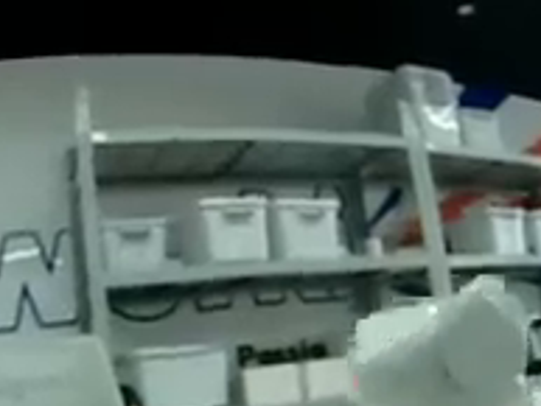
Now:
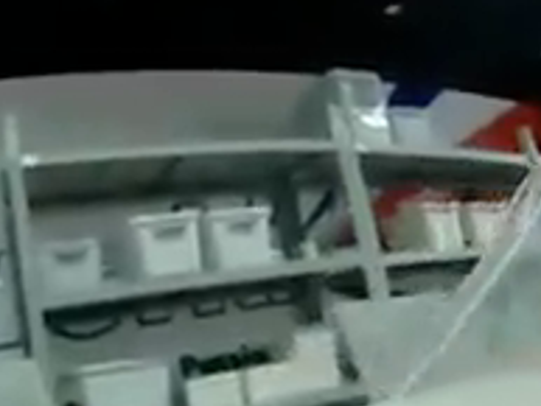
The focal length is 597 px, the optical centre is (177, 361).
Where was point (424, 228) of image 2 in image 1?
[488, 232]
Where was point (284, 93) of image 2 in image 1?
[356, 87]
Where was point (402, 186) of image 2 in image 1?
[468, 189]
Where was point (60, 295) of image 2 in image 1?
[123, 274]
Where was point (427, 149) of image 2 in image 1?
[495, 153]
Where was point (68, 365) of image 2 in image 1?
[125, 347]
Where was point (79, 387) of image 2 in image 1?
[135, 370]
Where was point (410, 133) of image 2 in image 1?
[479, 135]
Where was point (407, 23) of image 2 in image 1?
[478, 24]
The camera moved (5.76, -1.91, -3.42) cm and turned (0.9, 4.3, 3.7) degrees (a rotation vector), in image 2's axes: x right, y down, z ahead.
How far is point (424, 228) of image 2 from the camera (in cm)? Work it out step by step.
Same point in image 1: (488, 232)
Lens distortion: too large to triangulate
Estimated depth ≈ 286.8 cm
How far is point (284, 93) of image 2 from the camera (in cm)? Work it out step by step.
Same point in image 1: (356, 87)
Lens distortion: too large to triangulate
Estimated depth ≈ 332.7 cm
